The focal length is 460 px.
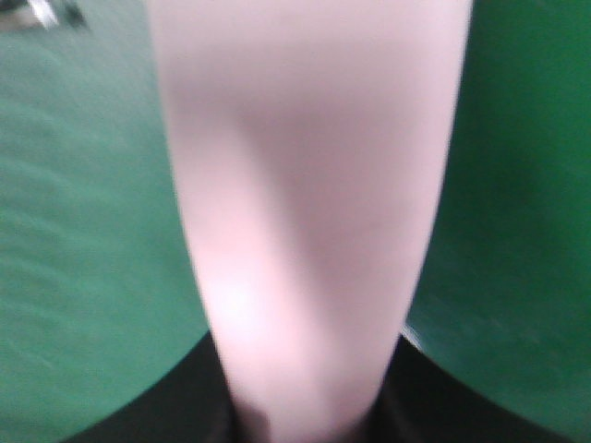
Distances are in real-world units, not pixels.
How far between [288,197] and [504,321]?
0.170 metres

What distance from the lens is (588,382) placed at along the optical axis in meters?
0.218

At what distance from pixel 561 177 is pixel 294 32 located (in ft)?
0.498

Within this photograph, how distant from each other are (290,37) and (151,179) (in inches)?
4.78

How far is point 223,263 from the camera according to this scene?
7.7 centimetres

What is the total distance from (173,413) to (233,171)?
3.8cm

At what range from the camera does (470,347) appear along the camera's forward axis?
0.208 m

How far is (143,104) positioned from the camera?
0.527ft

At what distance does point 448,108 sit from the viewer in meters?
0.130

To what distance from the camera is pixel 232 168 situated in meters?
0.072

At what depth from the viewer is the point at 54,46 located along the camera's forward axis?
152 millimetres

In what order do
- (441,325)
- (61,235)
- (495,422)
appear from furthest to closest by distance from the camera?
(441,325) > (61,235) > (495,422)

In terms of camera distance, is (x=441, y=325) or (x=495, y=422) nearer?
(x=495, y=422)

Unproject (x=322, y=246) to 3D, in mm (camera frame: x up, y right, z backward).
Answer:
(-6, 4, -72)

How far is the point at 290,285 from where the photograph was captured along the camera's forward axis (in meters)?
0.074

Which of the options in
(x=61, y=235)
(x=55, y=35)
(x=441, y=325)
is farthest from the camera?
(x=441, y=325)

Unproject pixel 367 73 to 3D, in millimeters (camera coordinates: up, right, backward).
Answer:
(19, 10, -66)

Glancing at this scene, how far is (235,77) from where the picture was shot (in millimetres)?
68

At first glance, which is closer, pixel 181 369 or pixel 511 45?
pixel 181 369

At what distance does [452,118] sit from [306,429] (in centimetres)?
10.4

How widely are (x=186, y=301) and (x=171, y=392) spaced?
120 millimetres

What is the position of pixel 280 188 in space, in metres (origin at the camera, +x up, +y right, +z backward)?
(0.003, -0.002, -0.070)
